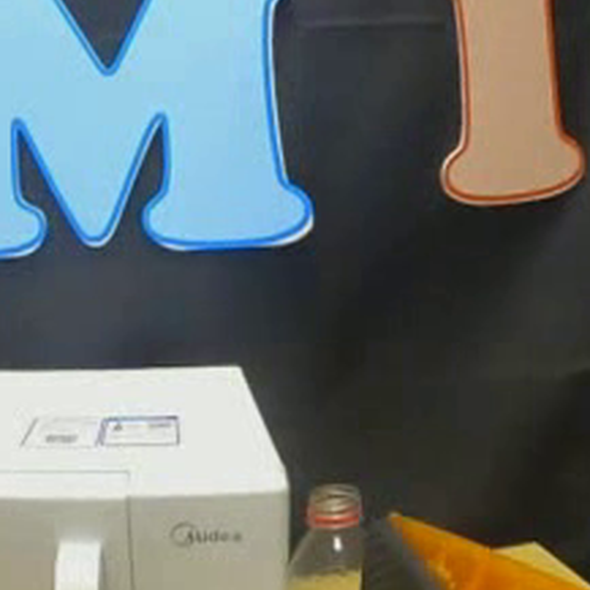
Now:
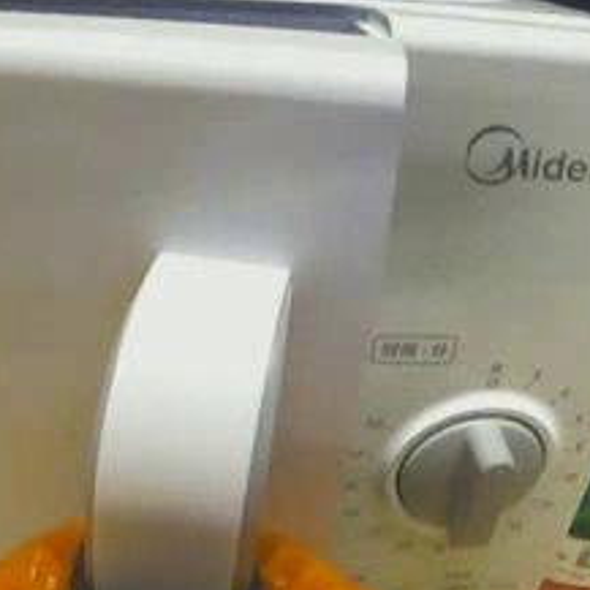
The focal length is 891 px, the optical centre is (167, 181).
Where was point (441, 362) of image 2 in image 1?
out of view
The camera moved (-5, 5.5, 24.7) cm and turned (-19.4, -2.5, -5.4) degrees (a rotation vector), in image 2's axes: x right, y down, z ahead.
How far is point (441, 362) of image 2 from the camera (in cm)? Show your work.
Match in image 1: out of view, so can't triangulate
Depth ≈ 18.3 cm
